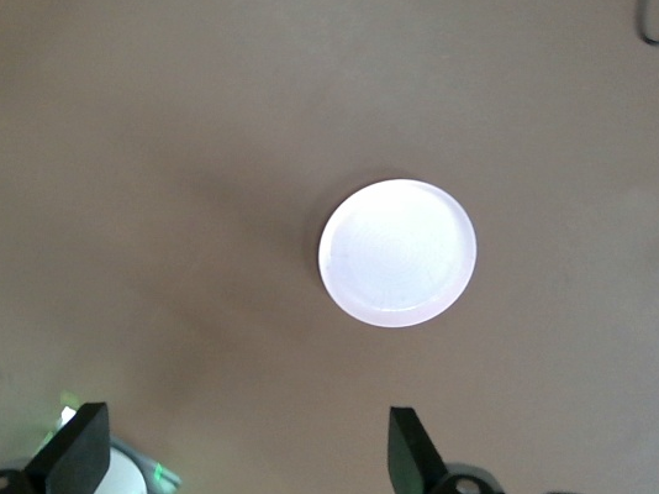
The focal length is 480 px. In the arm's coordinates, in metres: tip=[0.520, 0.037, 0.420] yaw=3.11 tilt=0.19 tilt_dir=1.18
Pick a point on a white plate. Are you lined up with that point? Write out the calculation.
White plate: at (397, 245)
Spot straight below the gripper: (294, 191)
Error right in the picture ≈ 0.125 m
Error up in the picture ≈ -0.064 m
Picture right, in the arm's axes = (cos(yaw), sin(yaw)) = (cos(3.11), sin(3.11)) = (-1.000, 0.032)
Picture up, in the arm's axes = (-sin(yaw), cos(yaw)) = (-0.032, -1.000)
Move = error right * picture right + error up * picture up = 0.125 * (-1.000, 0.032) + (-0.064) * (-0.032, -1.000) = (-0.123, 0.068) m
Target = tip + move = (0.520, 0.037) + (-0.123, 0.068) = (0.397, 0.105) m
Length of the move = sqrt((-0.123)^2 + 0.068^2) = 0.141 m
Lined up (within 0.02 m)? 0.141 >= 0.02, so no
